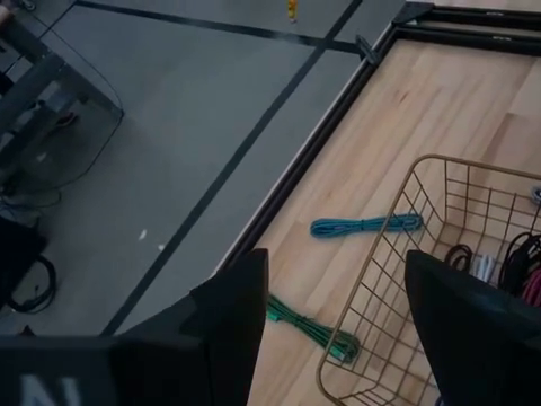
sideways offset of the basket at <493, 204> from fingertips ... Right 0.231 metres
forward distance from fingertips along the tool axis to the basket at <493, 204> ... 0.356 metres
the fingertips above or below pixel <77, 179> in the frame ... Below
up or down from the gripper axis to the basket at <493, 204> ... Down
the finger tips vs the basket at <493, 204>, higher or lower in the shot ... Lower
